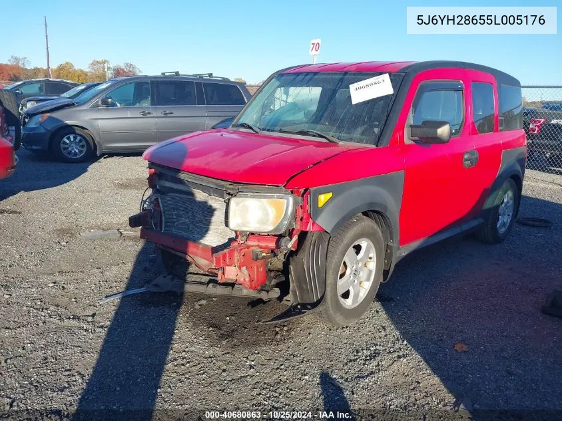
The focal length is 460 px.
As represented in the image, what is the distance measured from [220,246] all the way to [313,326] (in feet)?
3.29

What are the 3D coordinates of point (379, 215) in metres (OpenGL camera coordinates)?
(0.79, -0.04, -3.70)

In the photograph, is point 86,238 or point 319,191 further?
point 86,238

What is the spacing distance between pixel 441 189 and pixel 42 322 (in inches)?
139

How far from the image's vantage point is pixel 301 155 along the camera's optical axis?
10.9 ft

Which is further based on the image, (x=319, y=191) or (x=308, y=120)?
(x=308, y=120)

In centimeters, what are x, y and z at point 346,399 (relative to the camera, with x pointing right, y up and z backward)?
(40, -116, -284)

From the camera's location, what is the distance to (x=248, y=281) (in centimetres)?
325

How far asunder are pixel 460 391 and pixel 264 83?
355cm

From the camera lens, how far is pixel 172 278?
3926 mm

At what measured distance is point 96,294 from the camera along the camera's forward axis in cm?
408

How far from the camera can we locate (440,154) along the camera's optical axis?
4.11 meters

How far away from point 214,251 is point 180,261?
3.20 feet

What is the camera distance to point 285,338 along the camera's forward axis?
348cm

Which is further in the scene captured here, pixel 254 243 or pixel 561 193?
pixel 561 193

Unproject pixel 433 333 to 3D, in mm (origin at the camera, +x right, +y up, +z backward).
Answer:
(1190, -963, -3618)

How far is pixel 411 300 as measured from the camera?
4163mm

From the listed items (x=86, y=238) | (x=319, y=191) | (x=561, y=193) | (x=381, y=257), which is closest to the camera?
(x=319, y=191)

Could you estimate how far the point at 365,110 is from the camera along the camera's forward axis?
13.0ft

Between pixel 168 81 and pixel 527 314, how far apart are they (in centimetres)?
903

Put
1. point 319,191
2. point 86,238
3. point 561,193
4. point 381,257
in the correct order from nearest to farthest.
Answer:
point 319,191
point 381,257
point 86,238
point 561,193

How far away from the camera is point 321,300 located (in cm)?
329

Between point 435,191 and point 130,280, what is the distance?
2.92 meters
